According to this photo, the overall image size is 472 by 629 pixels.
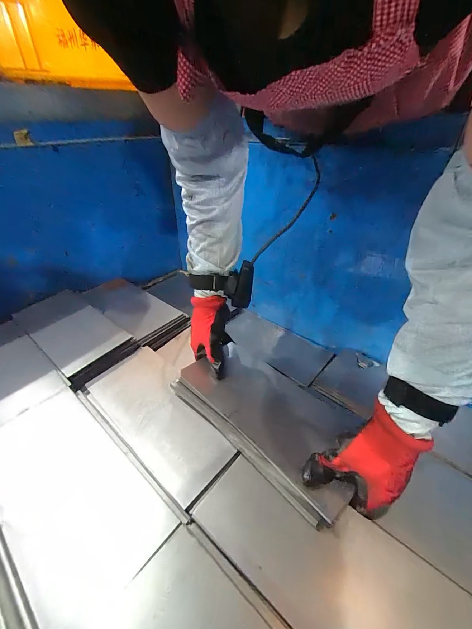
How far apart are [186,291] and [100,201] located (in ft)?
1.12

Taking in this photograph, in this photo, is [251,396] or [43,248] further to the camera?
[43,248]

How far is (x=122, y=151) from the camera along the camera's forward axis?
2.237ft

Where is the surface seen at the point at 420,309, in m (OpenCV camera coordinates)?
(0.176, -0.005, 0.267)

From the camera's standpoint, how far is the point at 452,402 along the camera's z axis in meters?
0.25

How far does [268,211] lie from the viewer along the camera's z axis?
56.1 centimetres

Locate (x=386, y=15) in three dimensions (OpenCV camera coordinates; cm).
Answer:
(9.3, -18.5, 17.4)

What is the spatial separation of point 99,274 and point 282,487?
633 mm

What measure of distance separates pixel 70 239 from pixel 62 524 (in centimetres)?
56.6

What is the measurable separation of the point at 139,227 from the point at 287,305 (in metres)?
0.45

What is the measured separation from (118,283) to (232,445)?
51.9cm

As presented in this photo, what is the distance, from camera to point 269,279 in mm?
622

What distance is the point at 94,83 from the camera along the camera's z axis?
1.982ft

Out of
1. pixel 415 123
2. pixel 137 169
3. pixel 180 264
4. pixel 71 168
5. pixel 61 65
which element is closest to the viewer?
pixel 415 123

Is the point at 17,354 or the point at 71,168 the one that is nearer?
the point at 17,354

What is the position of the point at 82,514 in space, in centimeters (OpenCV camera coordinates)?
(-25.1, 32.7, 43.5)

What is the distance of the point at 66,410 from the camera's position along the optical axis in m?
0.47

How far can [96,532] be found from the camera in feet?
1.41

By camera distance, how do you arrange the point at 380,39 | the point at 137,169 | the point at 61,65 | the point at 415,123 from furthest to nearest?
the point at 137,169
the point at 61,65
the point at 415,123
the point at 380,39

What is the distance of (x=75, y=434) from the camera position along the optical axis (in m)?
0.48

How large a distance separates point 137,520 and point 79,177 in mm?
731

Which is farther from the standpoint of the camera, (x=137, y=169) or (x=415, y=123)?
(x=137, y=169)

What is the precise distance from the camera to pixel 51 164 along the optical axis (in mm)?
599
